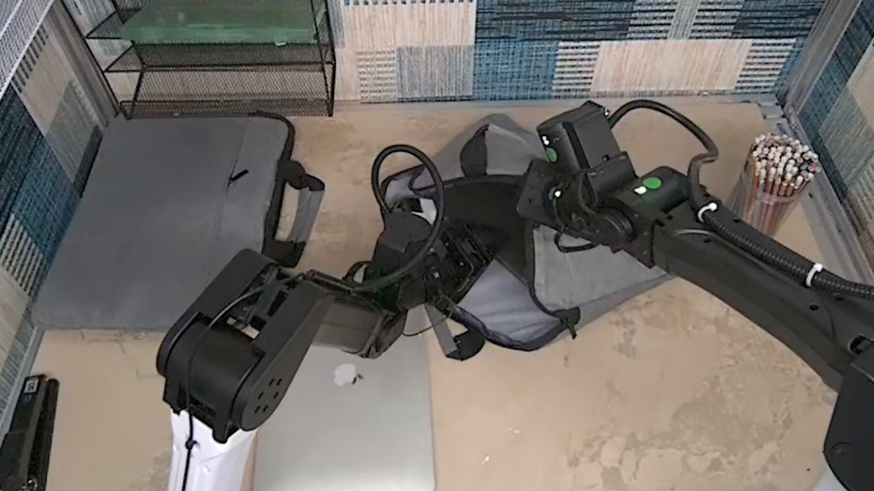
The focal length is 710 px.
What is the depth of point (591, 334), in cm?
93.6
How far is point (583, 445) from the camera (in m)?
0.868
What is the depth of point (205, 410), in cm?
57.8
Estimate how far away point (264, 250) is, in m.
1.024
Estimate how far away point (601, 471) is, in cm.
85.3
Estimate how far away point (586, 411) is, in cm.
89.9
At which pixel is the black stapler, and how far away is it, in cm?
(21, 469), 80.3 cm
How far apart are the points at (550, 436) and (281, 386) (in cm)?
43.7
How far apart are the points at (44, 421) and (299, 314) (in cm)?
52.3
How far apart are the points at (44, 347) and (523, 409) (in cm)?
64.2
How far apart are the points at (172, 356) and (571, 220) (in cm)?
39.2
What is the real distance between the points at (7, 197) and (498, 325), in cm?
68.6
